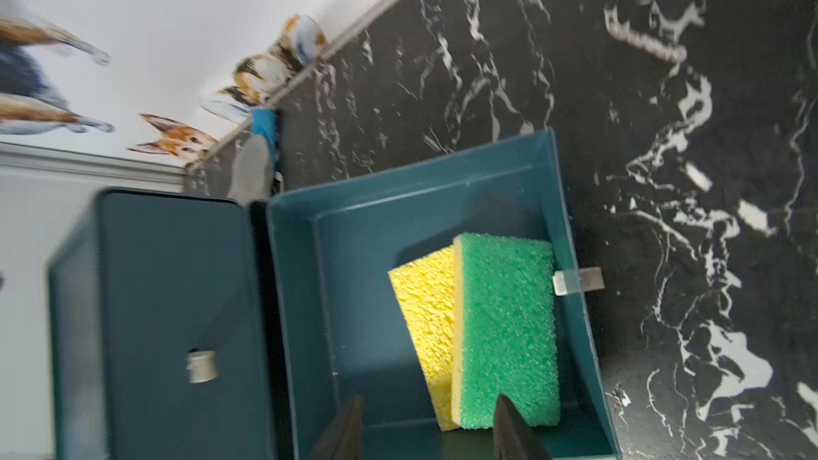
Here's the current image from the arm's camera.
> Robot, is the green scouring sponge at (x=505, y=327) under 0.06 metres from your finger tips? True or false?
False
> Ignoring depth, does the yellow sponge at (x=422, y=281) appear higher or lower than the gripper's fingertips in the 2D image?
The yellow sponge at (x=422, y=281) is higher in the 2D image.
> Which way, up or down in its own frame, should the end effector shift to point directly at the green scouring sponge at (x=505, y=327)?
To aim directly at the green scouring sponge at (x=505, y=327), the end effector must shift, in its own frame, down.
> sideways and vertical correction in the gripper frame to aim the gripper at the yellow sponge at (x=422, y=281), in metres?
The alignment correction needed for the yellow sponge at (x=422, y=281) in the end effector's frame is 0.007 metres left and 0.047 metres down.
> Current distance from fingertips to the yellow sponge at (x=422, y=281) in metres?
The separation between the fingertips and the yellow sponge at (x=422, y=281) measures 0.144 metres.
